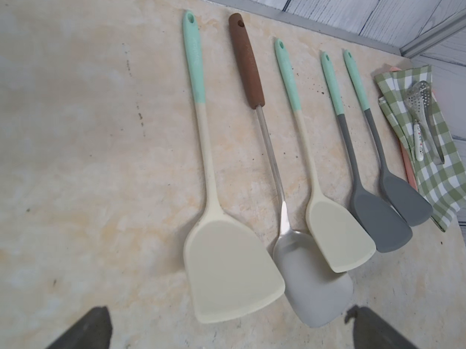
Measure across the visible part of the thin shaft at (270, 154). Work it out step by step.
Physical size ≈ 15.4 cm
Edges: (261, 106), (285, 232)
Size in the image = √((285 - 261)² + (232 - 106)²) = 128 px
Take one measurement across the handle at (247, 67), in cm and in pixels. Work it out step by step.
Physical size ≈ 12.4 cm
Edges: (233, 13), (257, 106)
Size in the image = √((257 - 233)² + (106 - 13)²) = 96 px
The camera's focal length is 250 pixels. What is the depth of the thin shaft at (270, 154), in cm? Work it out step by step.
Distance = focal length · physical size / size in the image = 250 · 15.4 / 128 = 30.1 cm
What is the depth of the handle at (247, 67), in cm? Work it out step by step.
Distance = focal length · physical size / size in the image = 250 · 12.4 / 96 = 32.3 cm
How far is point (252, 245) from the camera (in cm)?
26.3
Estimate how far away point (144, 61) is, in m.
0.264
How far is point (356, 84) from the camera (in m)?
0.466
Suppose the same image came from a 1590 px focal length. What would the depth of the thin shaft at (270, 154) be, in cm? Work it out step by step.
Distance = focal length · physical size / size in the image = 1590 · 15.4 / 128 = 191.3 cm
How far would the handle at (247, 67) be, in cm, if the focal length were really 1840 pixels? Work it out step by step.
Distance = focal length · physical size / size in the image = 1840 · 12.4 / 96 = 237.7 cm
